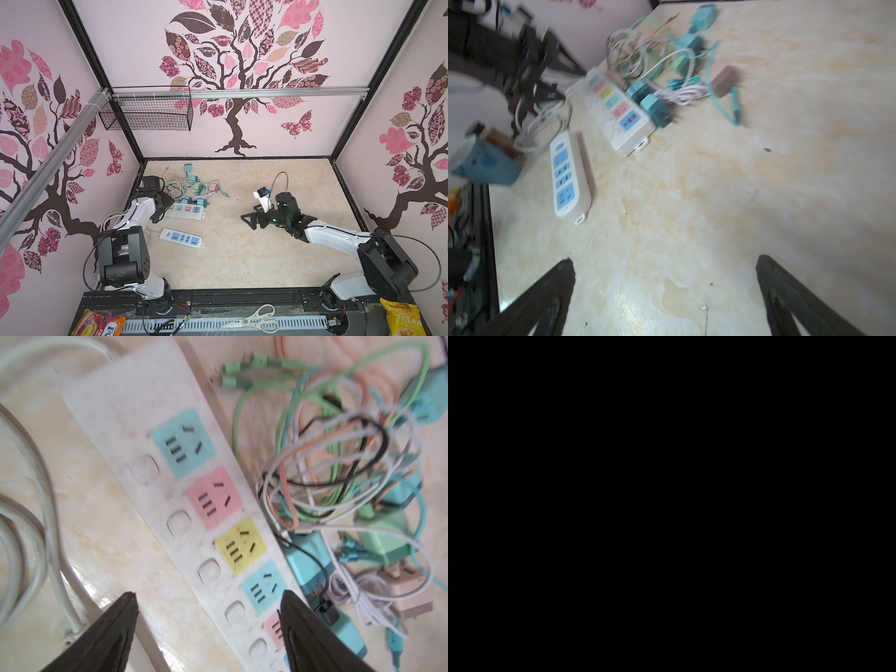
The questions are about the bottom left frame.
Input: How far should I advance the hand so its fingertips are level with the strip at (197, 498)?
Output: about 6.2 cm
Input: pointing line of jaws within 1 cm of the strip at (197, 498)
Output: no
